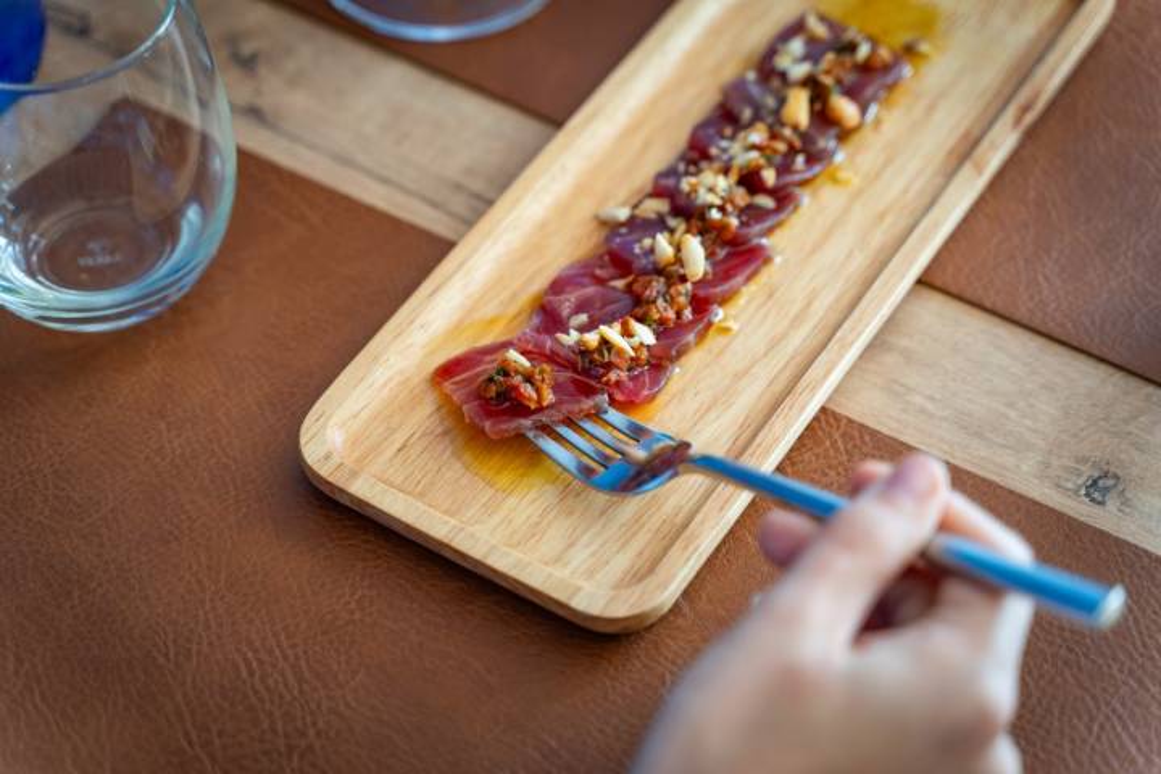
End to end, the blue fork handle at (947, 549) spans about 4.8 in.
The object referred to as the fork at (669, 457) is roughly 7.8 in long.
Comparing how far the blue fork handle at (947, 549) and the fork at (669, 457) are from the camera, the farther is the fork.
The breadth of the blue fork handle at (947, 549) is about 0.3 in.
